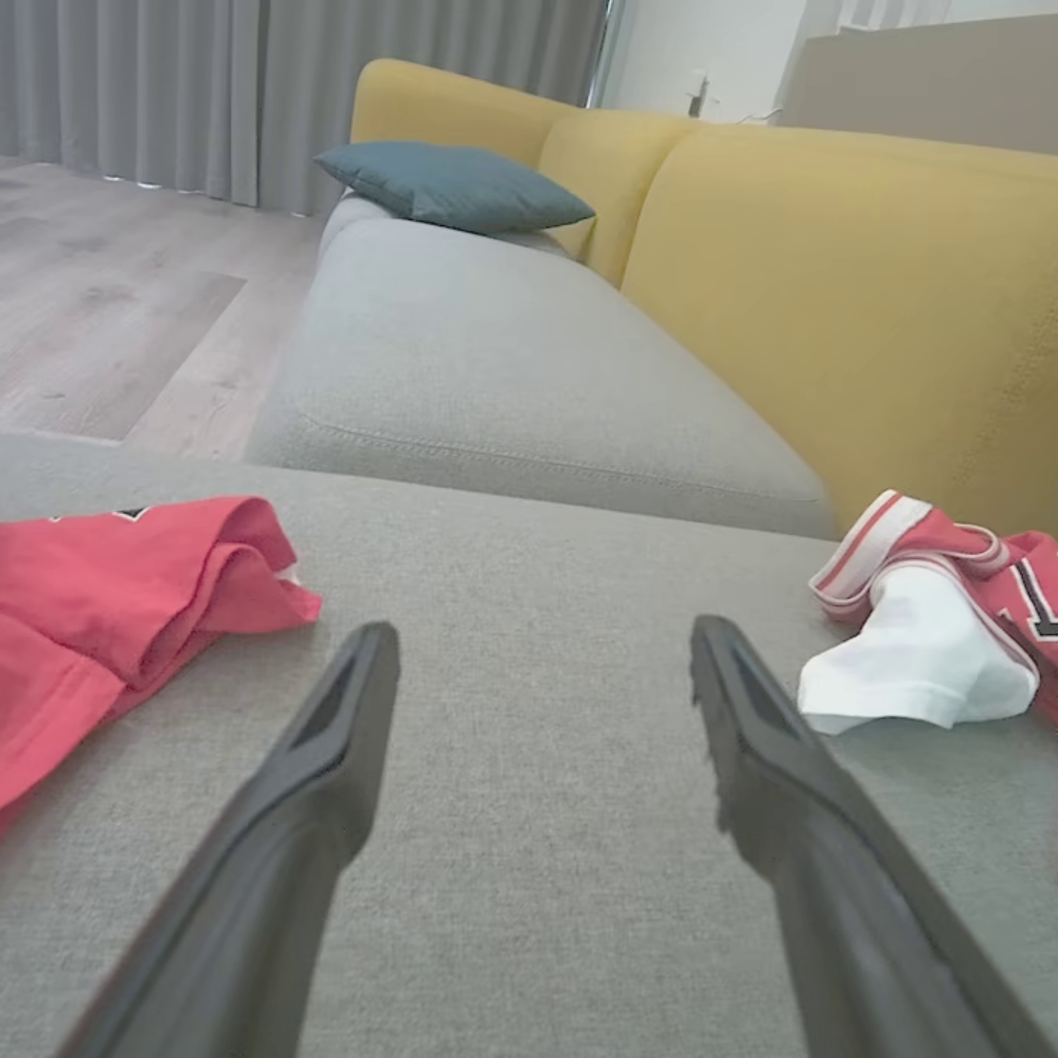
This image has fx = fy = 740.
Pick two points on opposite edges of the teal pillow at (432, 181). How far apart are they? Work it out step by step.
Physical span ≈ 65.7 cm
Opposite edges: (317, 158), (594, 214)
Span in pixels = √((594 − 317)² + (214 − 158)²) = 283 px
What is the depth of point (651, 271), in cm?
143.7
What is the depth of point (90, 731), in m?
0.23
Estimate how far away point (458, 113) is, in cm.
249.8
